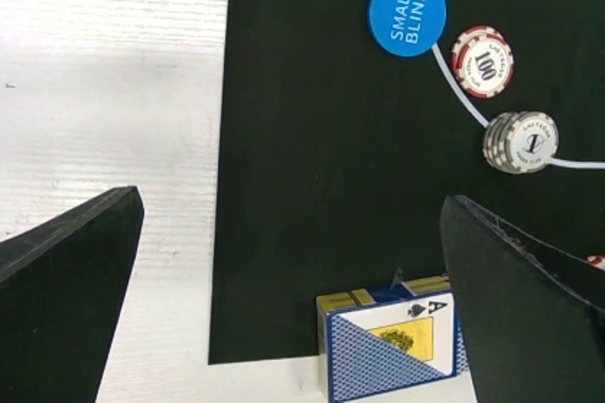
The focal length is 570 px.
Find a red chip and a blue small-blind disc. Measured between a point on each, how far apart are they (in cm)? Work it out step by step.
Red chip: at (482, 59), depth ≈ 35.9 cm
Blue small-blind disc: at (407, 13), depth ≈ 34.0 cm
Difference across the image ≈ 5.7 cm
Depth difference = 35.9 - 34.0 = 1.9 cm
Total distance = √(difference across the image² + depth difference²) = √(5.7² + 1.9²) = 6.0 cm
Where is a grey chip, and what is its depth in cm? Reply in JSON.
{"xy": [520, 142], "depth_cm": 36.3}
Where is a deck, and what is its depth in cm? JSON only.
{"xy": [390, 344], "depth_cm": 35.7}
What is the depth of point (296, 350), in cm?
36.3
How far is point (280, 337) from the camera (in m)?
0.36
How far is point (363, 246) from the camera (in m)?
0.36
